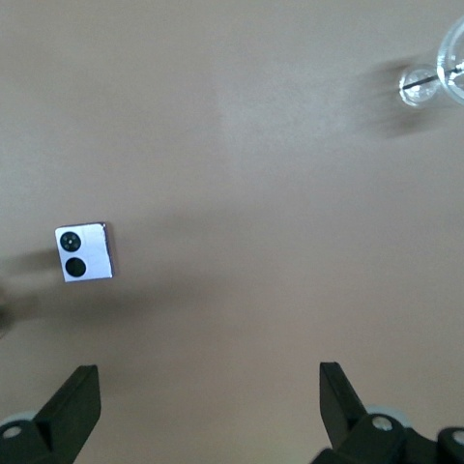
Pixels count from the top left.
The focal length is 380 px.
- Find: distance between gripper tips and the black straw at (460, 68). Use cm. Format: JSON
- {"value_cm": 41.3}
